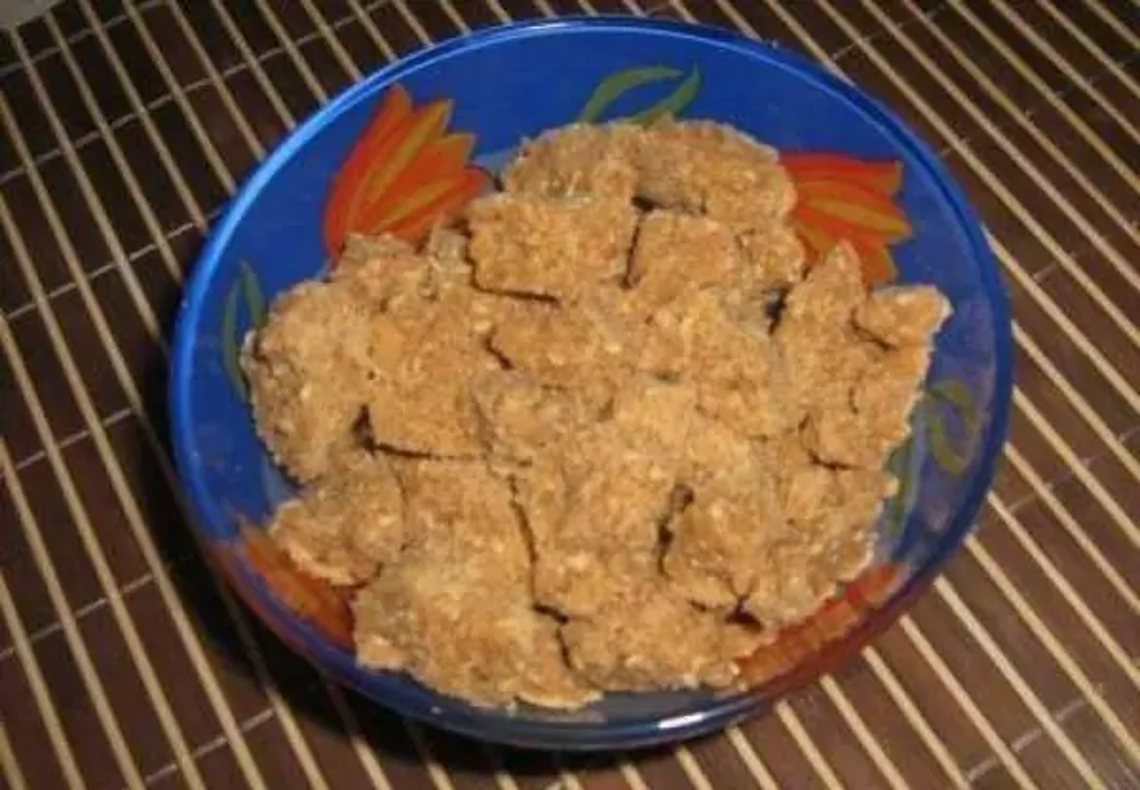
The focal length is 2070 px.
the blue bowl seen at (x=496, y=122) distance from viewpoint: 53.7 cm
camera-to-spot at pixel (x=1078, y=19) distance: 65.0 cm
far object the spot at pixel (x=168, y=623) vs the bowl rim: the spot at pixel (x=168, y=623)
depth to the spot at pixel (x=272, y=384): 49.6 cm
